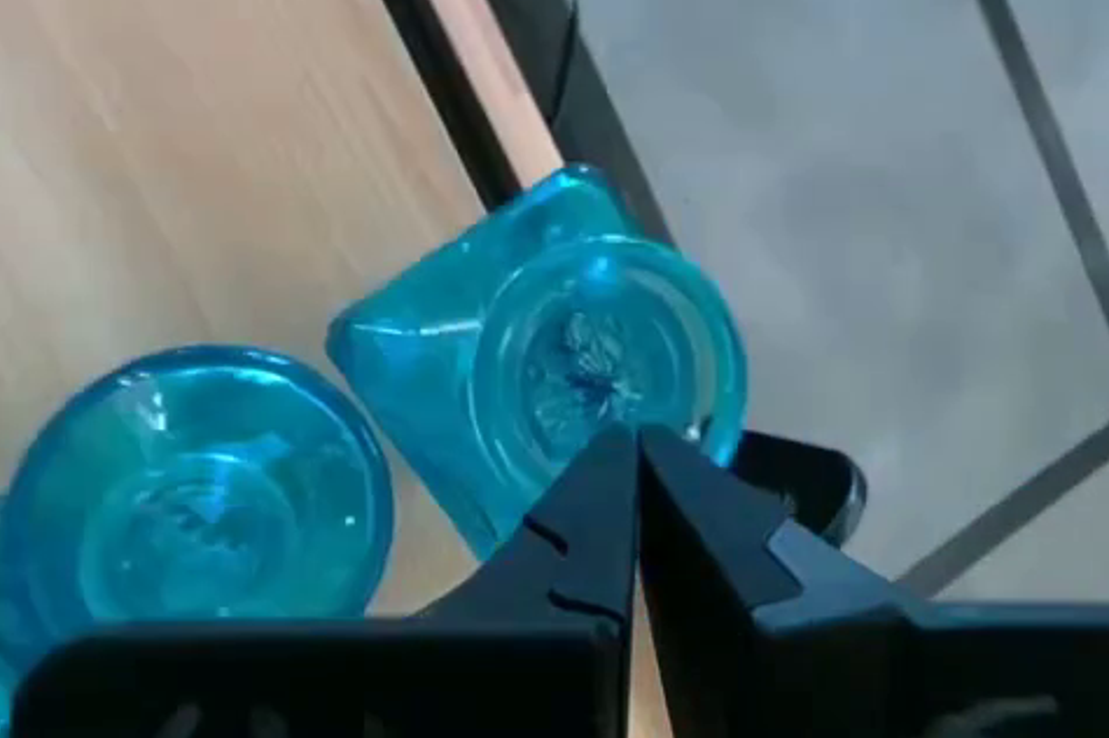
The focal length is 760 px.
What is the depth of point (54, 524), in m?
0.131
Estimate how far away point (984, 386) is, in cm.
142.3
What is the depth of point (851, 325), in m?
1.331
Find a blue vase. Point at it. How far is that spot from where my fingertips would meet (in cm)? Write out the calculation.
Where the fingertips would meet: at (640, 457), depth ≈ 10.9 cm
Blue vase: at (554, 330), depth ≈ 12.6 cm
Ahead = object depth − fingertip depth = 12.6 − 10.9 = 1.7 cm
Right of the fingertips ≈ -1.2 cm
Down from the fingertips ≈ -1.8 cm
Straight-line distance = √(ahead² + right² + down²) = √(1.7² + (-1.2)² + (-1.8)²) = 2.8 cm
